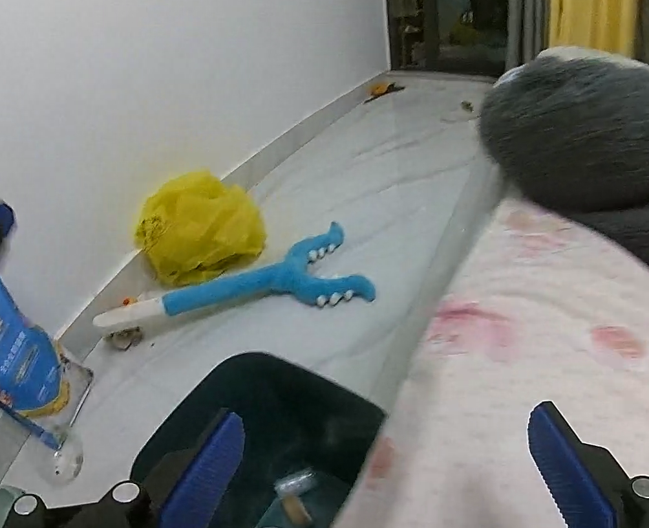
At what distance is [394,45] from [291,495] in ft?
7.671

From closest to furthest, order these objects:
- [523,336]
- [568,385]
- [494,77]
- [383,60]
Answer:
[568,385] < [523,336] < [494,77] < [383,60]

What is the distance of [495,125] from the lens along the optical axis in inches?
10.80

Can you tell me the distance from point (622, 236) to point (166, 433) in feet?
1.433

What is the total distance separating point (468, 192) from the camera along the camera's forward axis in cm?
111.7

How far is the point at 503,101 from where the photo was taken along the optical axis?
25.8 centimetres

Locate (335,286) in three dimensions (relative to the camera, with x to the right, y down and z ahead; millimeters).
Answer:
(23, 49, 848)

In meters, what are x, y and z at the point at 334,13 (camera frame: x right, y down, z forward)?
(0.002, -1.135, 1.545)

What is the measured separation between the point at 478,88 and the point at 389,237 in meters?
1.372

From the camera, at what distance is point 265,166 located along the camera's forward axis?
140.9cm

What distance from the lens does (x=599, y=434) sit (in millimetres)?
124

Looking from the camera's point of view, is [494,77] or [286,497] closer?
[286,497]

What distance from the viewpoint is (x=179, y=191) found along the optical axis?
0.982 m

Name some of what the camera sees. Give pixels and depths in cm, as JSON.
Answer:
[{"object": "yellow bag", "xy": [199, 227], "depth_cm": 94.0}]

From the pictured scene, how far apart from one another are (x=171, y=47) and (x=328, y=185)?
2.186ft

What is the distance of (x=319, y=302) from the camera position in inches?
33.27

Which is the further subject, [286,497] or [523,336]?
[286,497]

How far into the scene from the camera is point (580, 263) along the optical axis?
20.5cm
